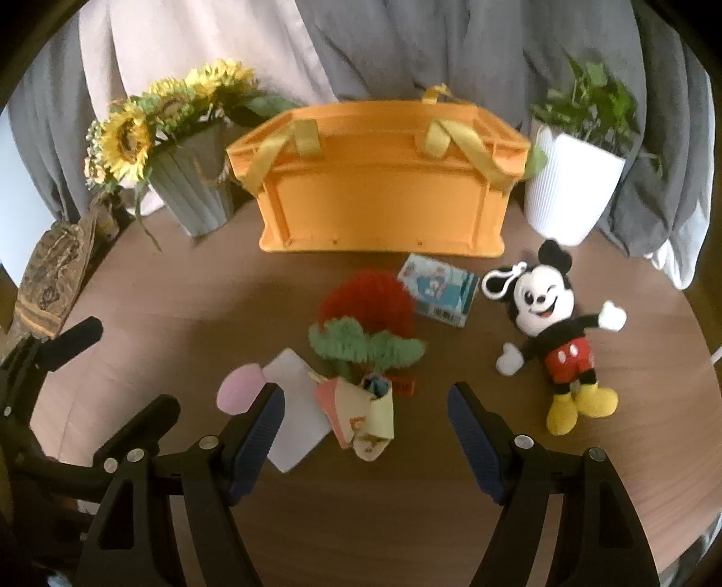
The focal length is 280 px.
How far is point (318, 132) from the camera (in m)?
0.20
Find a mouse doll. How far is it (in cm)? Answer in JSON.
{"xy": [555, 334], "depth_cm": 18.8}
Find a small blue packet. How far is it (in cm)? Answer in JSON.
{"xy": [440, 289], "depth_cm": 23.6}
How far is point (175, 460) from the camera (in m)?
0.06
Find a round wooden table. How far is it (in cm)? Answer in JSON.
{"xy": [180, 289], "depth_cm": 30.9}
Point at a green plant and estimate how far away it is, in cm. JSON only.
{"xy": [573, 171], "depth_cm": 22.2}
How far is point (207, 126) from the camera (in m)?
0.27
